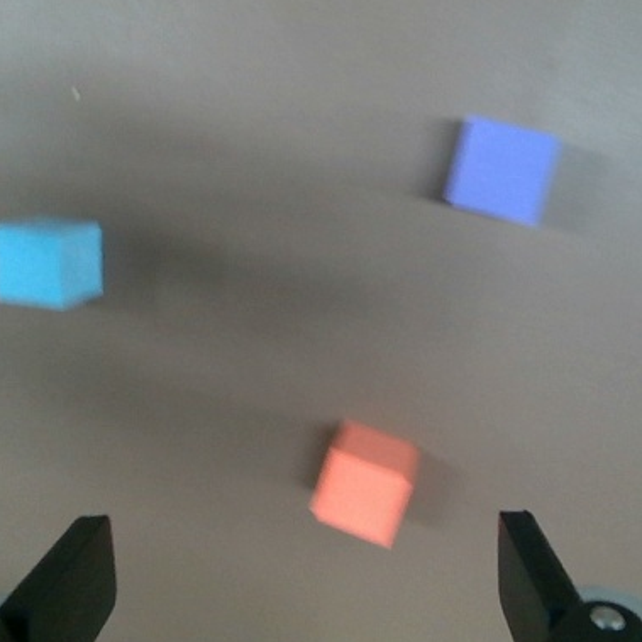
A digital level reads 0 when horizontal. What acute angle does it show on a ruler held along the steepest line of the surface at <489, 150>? 3°
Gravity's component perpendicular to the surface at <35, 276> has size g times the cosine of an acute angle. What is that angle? 4°
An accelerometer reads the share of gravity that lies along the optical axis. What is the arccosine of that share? 21°
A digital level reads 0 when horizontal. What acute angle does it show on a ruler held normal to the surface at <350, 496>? 88°
